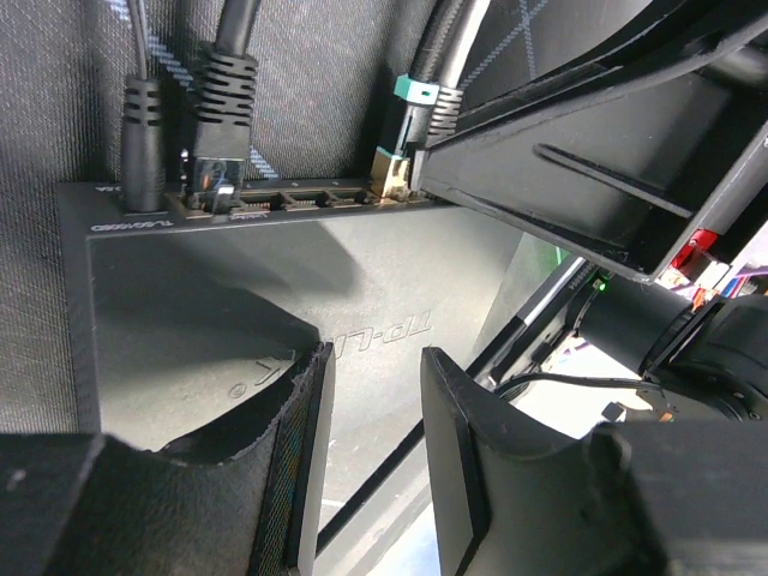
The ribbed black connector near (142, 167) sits 84 mm from the gripper's fingertips.
